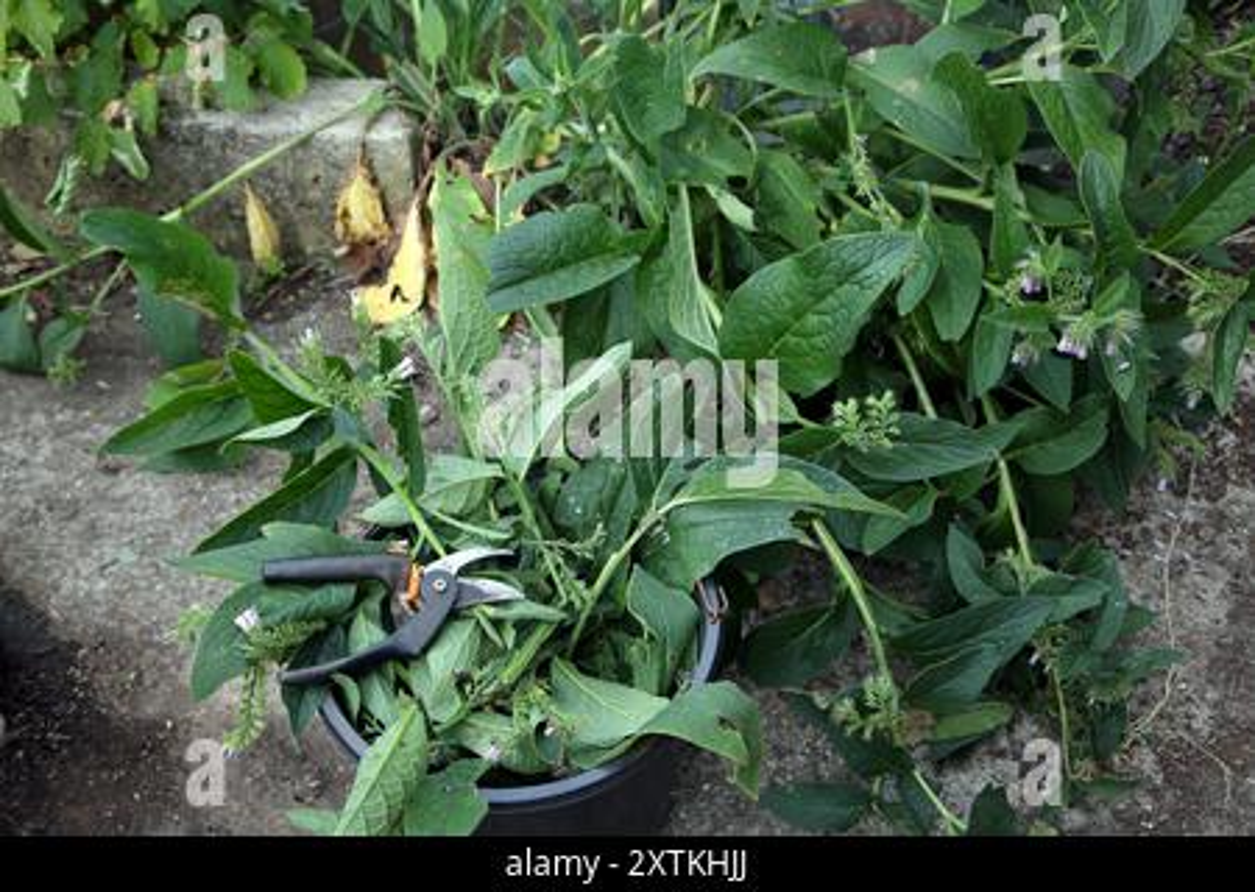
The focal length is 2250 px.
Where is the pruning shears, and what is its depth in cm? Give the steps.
Pixel: (411, 592)
Edges: (266, 581), (517, 589)
Apparent size = sqrt((517 - 266)**2 + (589 - 581)**2) = 251 px
Real size ~ 18.7 cm
Depth = focal length * real size / apparent size = 2250 * 18.7 / 251 = 167.6 cm
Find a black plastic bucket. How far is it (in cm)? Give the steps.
Pixel: (598, 787)
Edges: (352, 754), (732, 642)
Apparent size = sqrt((732 - 352)**2 + (754 - 642)**2) = 396 px
Real size ~ 30.2 cm
Depth = focal length * real size / apparent size = 2250 * 30.2 / 396 = 171.6 cm
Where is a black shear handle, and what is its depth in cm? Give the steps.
Pixel: (336, 570)
Edges: (263, 570), (408, 567)
Apparent size = sqrt((408 - 263)**2 + (570 - 567)**2) = 145 px
Real size ~ 10.8 cm
Depth = focal length * real size / apparent size = 2250 * 10.8 / 145 = 167.6 cm
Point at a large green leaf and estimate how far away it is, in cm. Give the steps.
Pixel: (773, 489)
Edges: (676, 491), (893, 511)
Apparent size = sqrt((893 - 676)**2 + (511 - 491)**2) = 218 px
Real size ~ 15.9 cm
Depth = focal length * real size / apparent size = 2250 * 15.9 / 218 = 164.1 cm
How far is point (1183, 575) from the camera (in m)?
2.086
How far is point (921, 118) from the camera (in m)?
1.818
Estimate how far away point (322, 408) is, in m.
1.669
